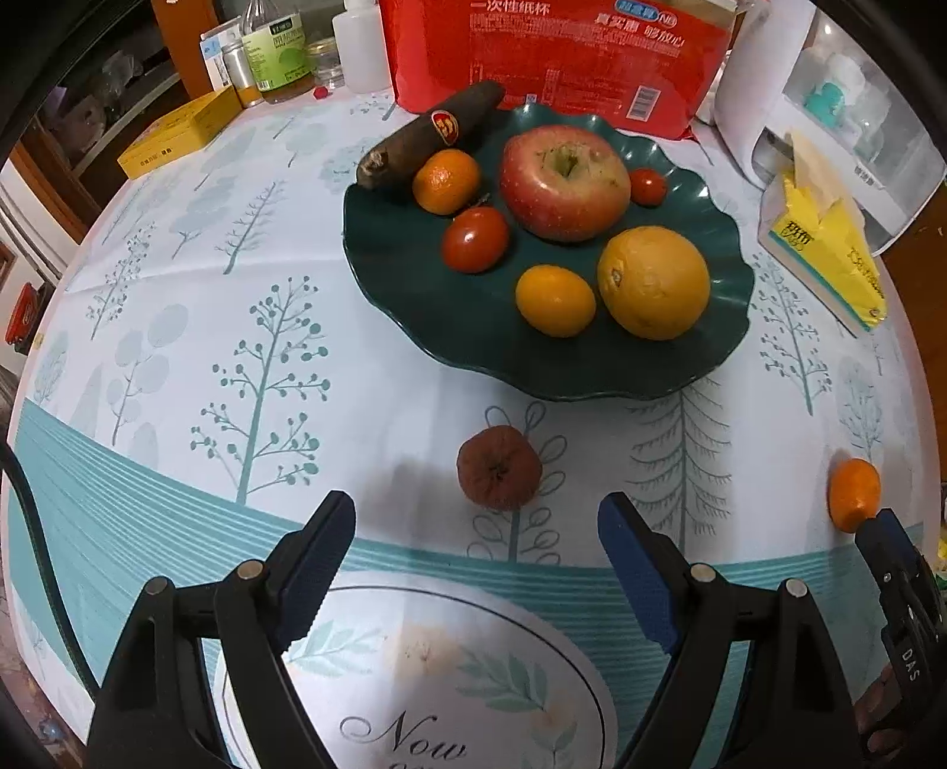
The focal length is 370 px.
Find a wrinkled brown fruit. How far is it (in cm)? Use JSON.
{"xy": [498, 465], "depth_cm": 12.6}
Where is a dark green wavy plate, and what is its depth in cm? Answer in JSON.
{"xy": [465, 321], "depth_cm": 16.0}
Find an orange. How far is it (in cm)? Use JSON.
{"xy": [445, 183], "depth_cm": 16.5}
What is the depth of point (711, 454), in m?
0.152
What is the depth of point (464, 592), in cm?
13.4
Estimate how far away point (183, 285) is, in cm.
18.7
